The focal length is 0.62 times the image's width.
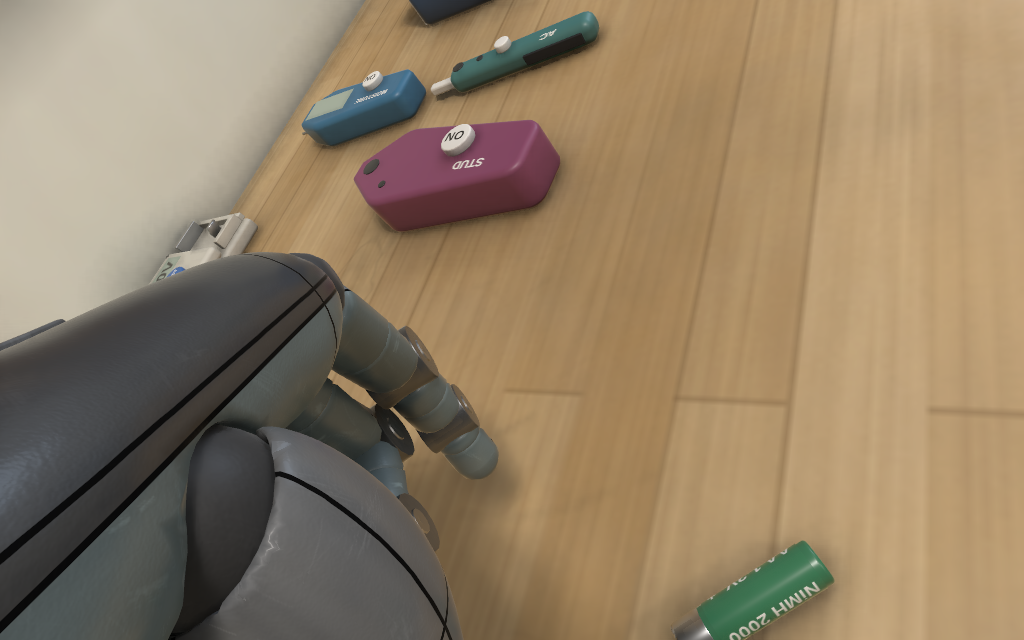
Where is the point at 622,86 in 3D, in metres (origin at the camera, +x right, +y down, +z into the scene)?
(0.067, -0.141, 0.388)

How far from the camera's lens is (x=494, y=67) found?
46.1 cm

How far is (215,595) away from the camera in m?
0.078

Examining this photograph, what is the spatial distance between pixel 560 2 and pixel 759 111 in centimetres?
24.0

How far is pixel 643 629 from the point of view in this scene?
0.213 meters

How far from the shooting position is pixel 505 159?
1.153 feet

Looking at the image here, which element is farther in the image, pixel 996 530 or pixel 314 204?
pixel 314 204

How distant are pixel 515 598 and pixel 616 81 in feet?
0.985

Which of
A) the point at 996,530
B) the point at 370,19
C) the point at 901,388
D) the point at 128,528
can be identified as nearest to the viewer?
the point at 128,528

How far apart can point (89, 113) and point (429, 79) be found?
27.5 centimetres

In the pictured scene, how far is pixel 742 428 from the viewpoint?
0.232m

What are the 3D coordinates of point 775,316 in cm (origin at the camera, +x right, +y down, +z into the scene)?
(10.3, -0.1, 25.0)

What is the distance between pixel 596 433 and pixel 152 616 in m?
0.210

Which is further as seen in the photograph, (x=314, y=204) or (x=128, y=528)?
(x=314, y=204)

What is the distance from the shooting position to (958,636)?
170 millimetres

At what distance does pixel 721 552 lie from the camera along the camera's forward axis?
0.699ft

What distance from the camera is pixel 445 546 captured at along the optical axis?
0.892 ft

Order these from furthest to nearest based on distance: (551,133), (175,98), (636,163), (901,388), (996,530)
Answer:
1. (175,98)
2. (551,133)
3. (636,163)
4. (901,388)
5. (996,530)

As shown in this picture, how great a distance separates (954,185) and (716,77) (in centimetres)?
14.4

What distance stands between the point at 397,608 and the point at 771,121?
0.293m

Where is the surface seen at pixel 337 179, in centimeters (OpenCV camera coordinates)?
(-14.3, -11.5, 52.6)

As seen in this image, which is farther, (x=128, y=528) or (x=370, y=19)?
(x=370, y=19)

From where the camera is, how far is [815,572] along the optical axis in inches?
7.27
